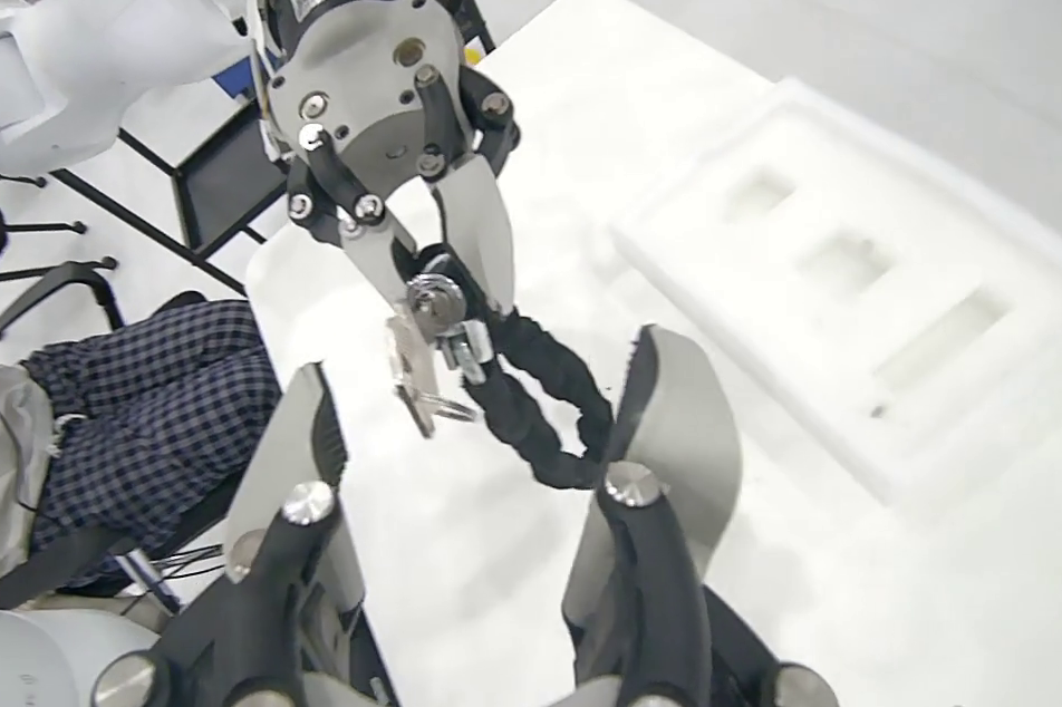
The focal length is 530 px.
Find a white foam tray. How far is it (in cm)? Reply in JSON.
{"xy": [895, 300], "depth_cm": 36.4}
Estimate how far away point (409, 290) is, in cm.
16.1
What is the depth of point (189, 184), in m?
1.306
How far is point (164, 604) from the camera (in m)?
0.904
